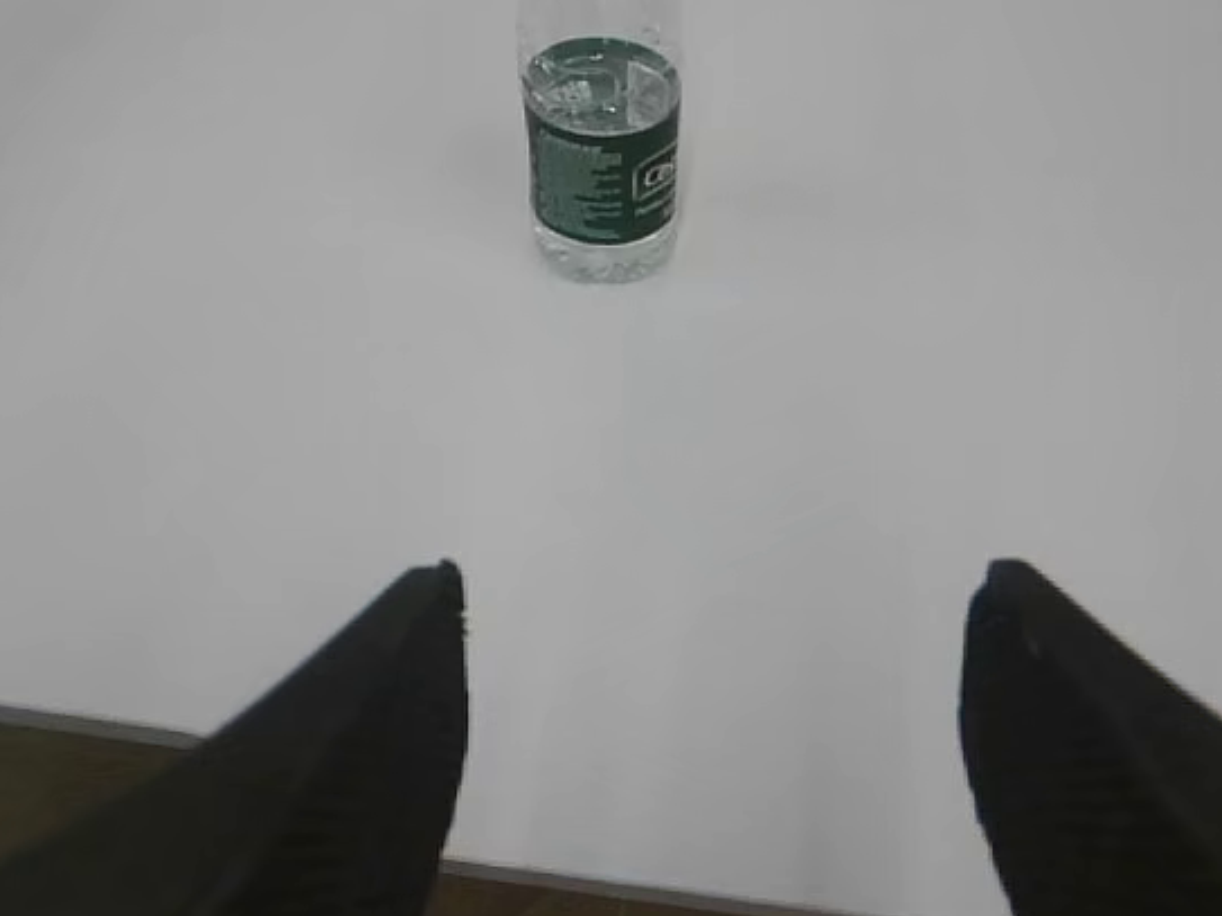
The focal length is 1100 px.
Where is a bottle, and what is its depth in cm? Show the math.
Position in the image: (601, 57)
Opposite edges: (523, 74), (678, 74)
Size in the image = 678 - 523 = 155 px
Real size ≈ 5.5 cm
Distance from the camera = focal length * real size / size in the image = 1100 * 5.5 / 155 = 39.0 cm
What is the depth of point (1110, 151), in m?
0.528
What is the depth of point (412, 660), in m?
0.098
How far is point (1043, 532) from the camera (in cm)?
39.2
